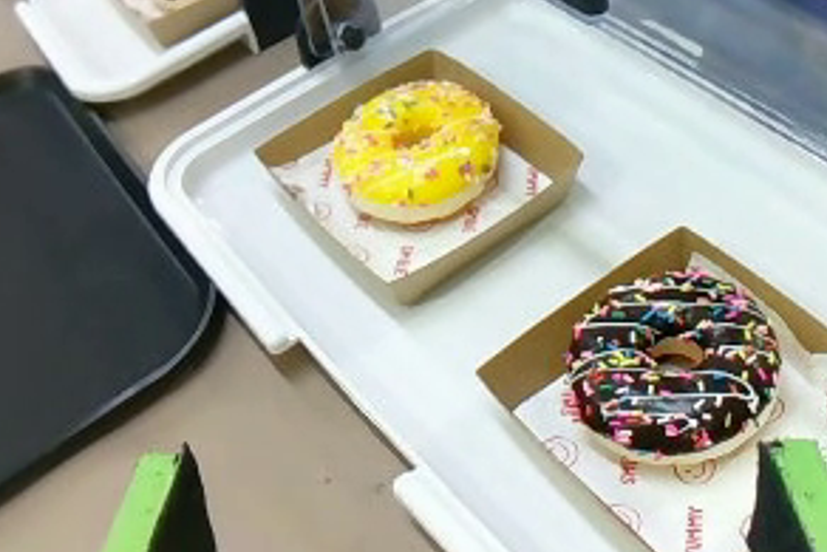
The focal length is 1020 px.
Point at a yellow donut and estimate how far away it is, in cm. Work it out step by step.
Location: (414, 154)
Edge pixels: (347, 188), (491, 116)
Apparent span = √((491 − 347)² + (188 − 116)²) = 161 px
Actual span ≈ 8.8 cm
Depth = focal length × actual span ÷ apparent span = 1020 × 8.8 ÷ 161 = 55.8 cm
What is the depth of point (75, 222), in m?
0.585
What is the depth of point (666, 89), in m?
0.618
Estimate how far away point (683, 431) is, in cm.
41.2
